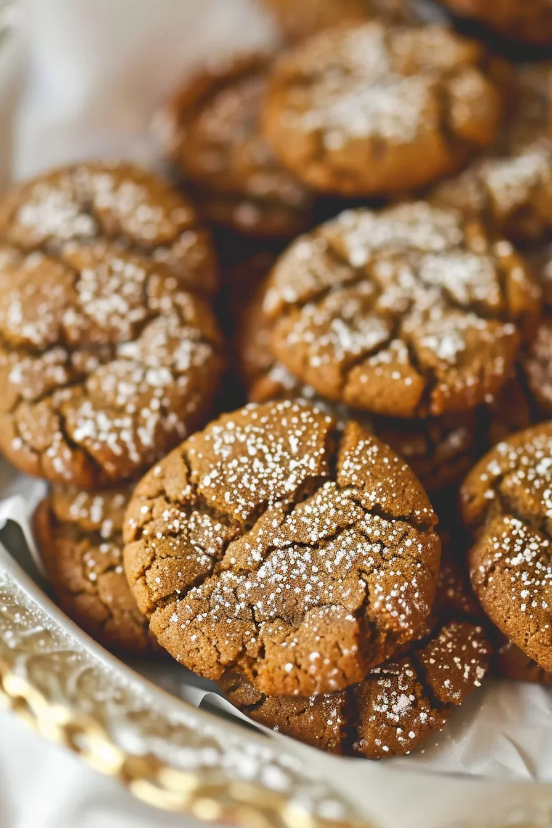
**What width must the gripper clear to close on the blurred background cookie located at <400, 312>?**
62 mm

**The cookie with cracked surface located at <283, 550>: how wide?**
64 mm

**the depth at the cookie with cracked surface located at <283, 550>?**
220 mm

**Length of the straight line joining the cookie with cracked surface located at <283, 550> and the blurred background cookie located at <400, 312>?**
64 mm

